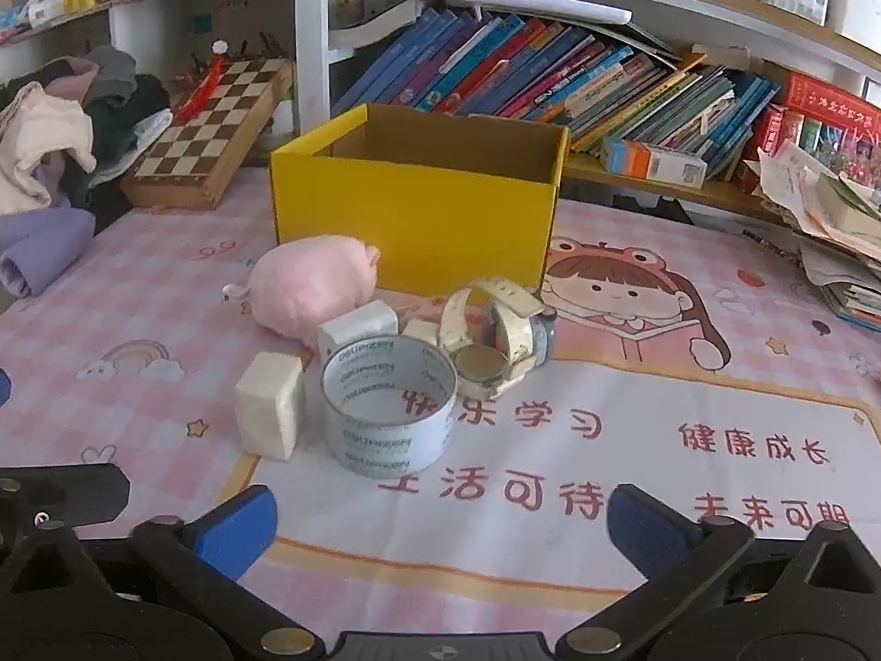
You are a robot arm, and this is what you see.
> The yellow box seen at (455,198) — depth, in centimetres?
38.7 cm
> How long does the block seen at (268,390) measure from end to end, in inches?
2.5 in
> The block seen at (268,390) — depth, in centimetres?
28.1 cm
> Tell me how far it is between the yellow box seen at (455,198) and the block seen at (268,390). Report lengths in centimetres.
20.7 cm
